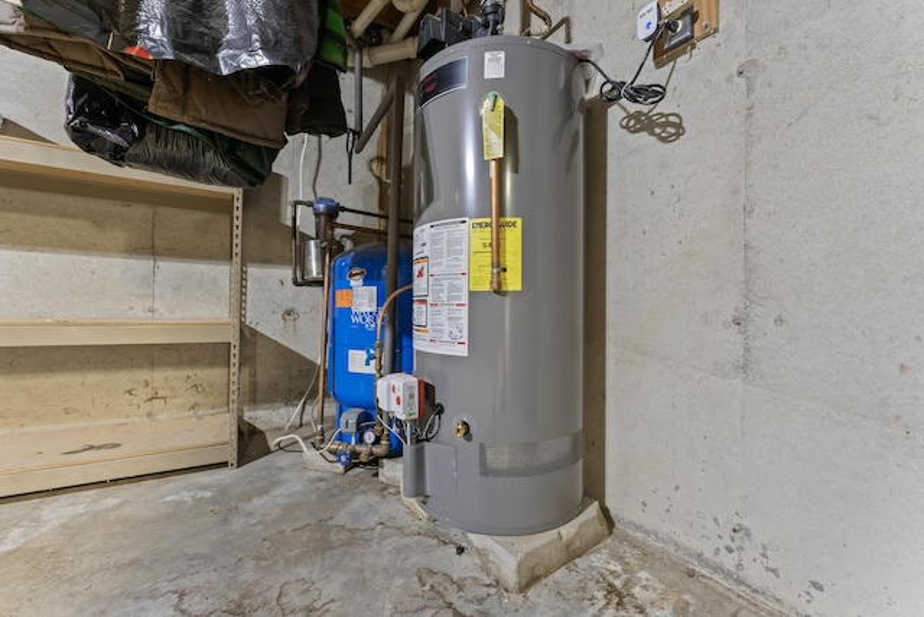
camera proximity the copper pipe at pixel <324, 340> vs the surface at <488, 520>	surface at <488, 520>
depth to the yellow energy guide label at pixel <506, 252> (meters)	1.30
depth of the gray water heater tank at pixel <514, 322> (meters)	1.31
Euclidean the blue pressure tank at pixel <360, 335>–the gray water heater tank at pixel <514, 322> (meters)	0.90
